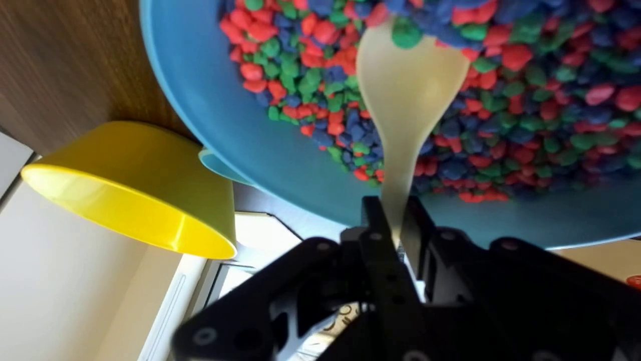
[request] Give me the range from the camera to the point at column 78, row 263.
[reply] It's 159.1 cm away.
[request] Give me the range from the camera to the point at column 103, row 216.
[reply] It's 37.1 cm away.
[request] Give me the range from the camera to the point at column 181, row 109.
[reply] It's 13.5 cm away.
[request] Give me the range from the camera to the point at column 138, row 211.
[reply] It's 38.6 cm away.
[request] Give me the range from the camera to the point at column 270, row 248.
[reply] It's 56.0 cm away.
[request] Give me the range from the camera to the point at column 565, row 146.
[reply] It's 13.6 cm away.
